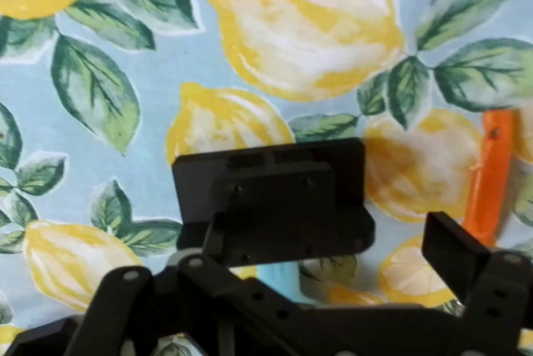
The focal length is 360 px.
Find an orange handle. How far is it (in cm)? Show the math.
Location: (492, 173)
Edges: (474, 173), (507, 179)
Size in pixels = sqrt((507 - 474)^2 + (179 - 173)^2) = 34 px
Physical size: about 1.8 cm
Depth = focal length * physical size / size in pixels = 360 * 1.8 / 34 = 19.1 cm
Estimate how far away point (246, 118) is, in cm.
18.2
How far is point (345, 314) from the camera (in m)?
0.093
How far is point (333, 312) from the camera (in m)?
0.094
